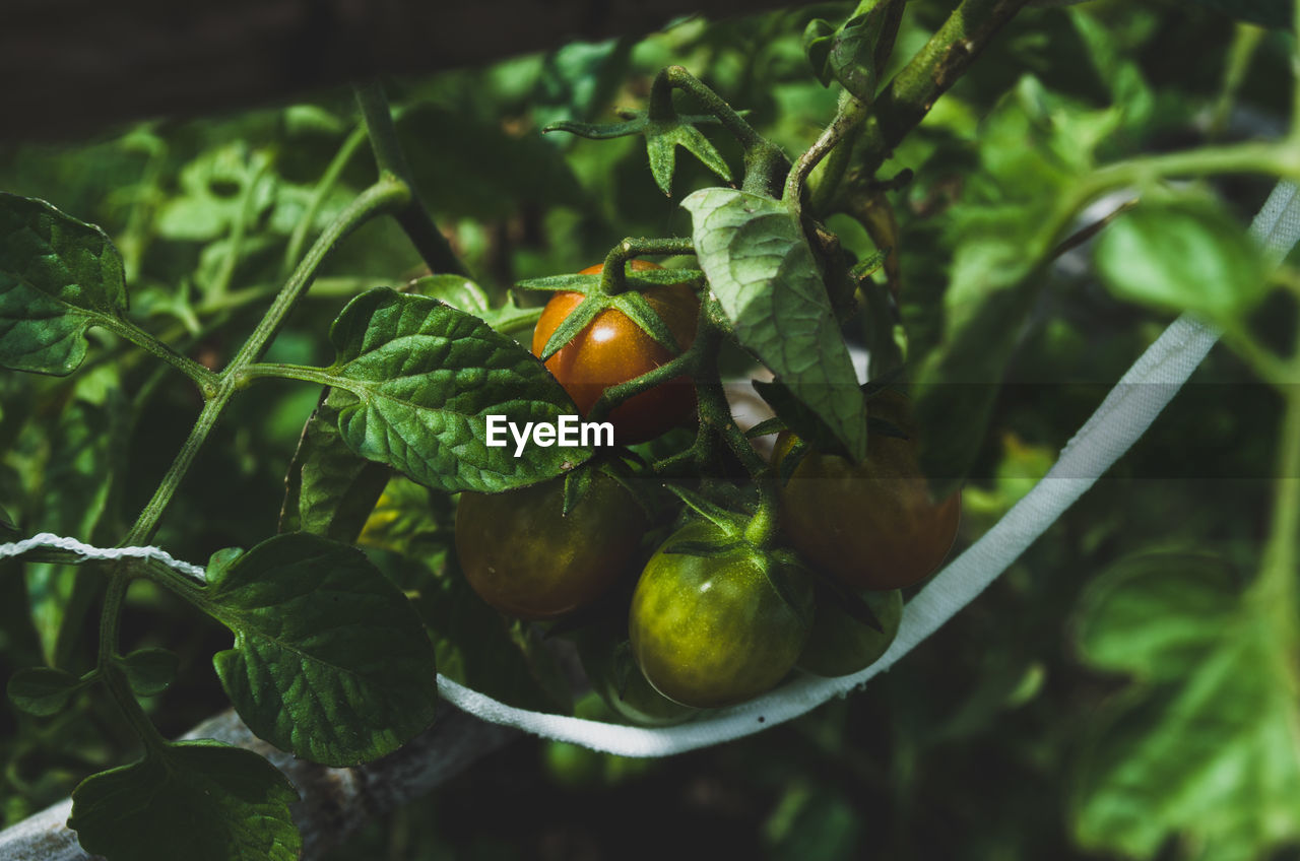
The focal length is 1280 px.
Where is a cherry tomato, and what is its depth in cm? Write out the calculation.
Pixel: (868, 510)
Edges: (776, 455), (947, 553)
Size in pixels = √((947 − 776)² + (553 − 455)²) = 197 px
True size ≈ 3.0 cm
Depth = focal length × true size / size in pixels = 1280 × 3.0 / 197 = 19.5 cm
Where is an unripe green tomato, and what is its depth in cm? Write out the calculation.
Pixel: (546, 545)
Edges: (460, 559), (645, 529)
Size in pixels = √((645 − 460)² + (559 − 529)²) = 187 px
True size ≈ 3.1 cm
Depth = focal length × true size / size in pixels = 1280 × 3.1 / 187 = 21.2 cm
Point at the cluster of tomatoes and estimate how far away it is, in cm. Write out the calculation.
Pixel: (706, 563)
Edges: (464, 495), (924, 578)
Size in pixels = √((924 − 464)² + (578 − 495)²) = 467 px
True size ≈ 7.5 cm
Depth = focal length × true size / size in pixels = 1280 × 7.5 / 467 = 20.6 cm
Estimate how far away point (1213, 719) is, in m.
0.14
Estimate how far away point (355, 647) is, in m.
0.20
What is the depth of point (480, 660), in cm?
25.4
